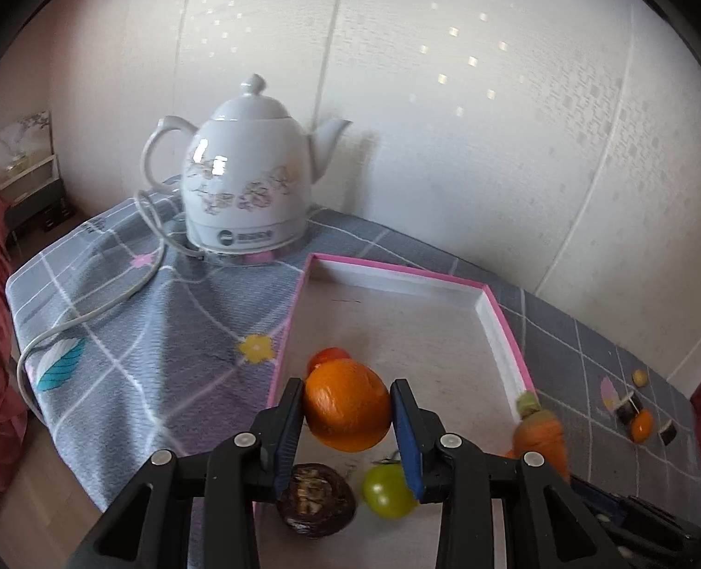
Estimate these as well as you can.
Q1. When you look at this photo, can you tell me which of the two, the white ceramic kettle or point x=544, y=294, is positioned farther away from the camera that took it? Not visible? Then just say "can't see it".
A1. Point x=544, y=294

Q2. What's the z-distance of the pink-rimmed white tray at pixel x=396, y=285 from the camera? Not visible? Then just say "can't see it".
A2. 286 mm

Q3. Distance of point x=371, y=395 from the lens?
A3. 102 mm

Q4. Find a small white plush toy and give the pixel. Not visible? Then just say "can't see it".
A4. can't see it

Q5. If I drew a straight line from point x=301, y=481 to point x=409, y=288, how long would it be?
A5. 213 mm

